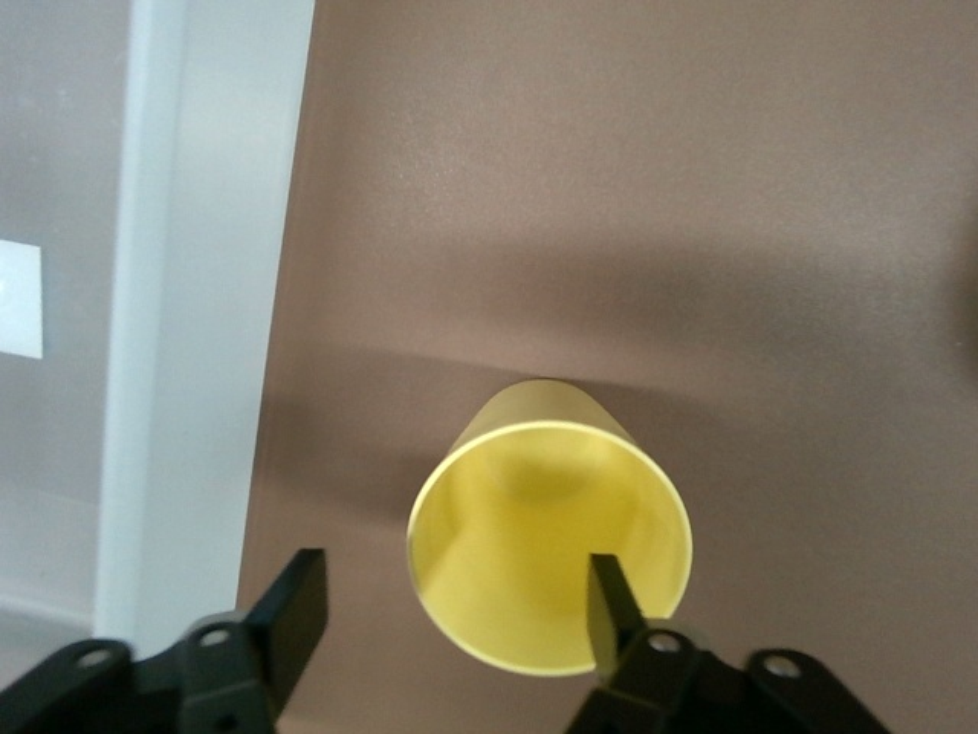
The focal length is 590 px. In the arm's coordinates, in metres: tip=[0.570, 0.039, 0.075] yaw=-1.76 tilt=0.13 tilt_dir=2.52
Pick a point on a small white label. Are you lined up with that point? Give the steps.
Small white label: at (22, 332)
Spot straight below the gripper: (470, 528)
Gap right in the image ≈ -0.183 m
Gap up in the image ≈ 0.066 m
Image right, in the arm's axes = (cos(yaw), sin(yaw)) = (cos(-1.76), sin(-1.76)) = (-0.188, -0.982)
Image up, in the arm's axes = (-sin(yaw), cos(yaw)) = (0.982, -0.188)
Move = gap right · image right + gap up · image up = -0.183 · (-0.188, -0.982) + 0.066 · (0.982, -0.188) = (0.099, 0.167) m
Target = tip + move = (0.570, 0.039) + (0.099, 0.167) = (0.669, 0.206) m
Distance to move = √(0.099² + 0.167²) = 0.194 m
Lined up (within 0.02 m)? 0.194 ≥ 0.02, so no
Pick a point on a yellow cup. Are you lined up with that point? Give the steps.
Yellow cup: at (544, 485)
Spot straight below the gripper: (470, 528)
Gap right in the image ≈ 0.027 m
Gap up in the image ≈ 0.001 m
Image right, in the arm's axes = (cos(yaw), sin(yaw)) = (cos(-1.76), sin(-1.76)) = (-0.188, -0.982)
Image up, in the arm's axes = (-sin(yaw), cos(yaw)) = (0.982, -0.188)
Move = gap right · image right + gap up · image up = 0.027 · (-0.188, -0.982) + 0.001 · (0.982, -0.188) = (-0.004, -0.027) m
Target = tip + move = (0.570, 0.039) + (-0.004, -0.027) = (0.566, 0.012) m
Distance to move = √((-0.004)² + (-0.027)²) = 0.027 m
Lined up (within 0.02 m)? 0.027 ≥ 0.02, so no
